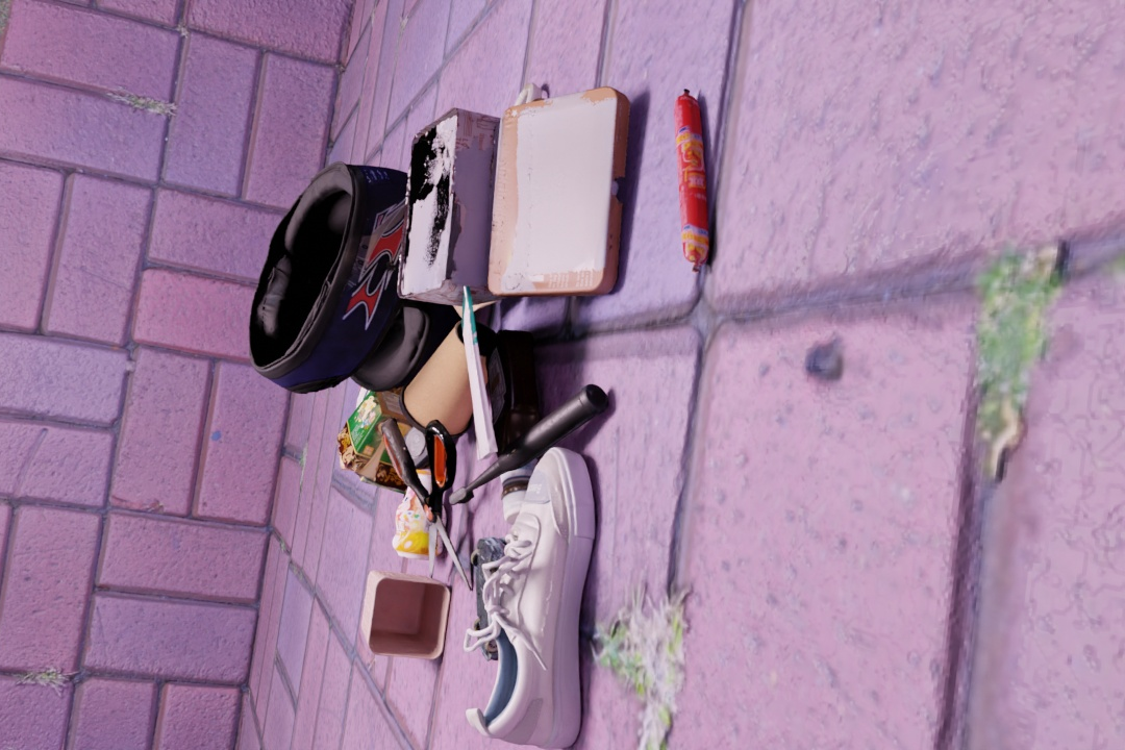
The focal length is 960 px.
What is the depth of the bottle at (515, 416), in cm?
93.0
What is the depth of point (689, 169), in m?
0.678
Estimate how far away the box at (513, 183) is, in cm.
89.4
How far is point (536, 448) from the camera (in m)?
0.837
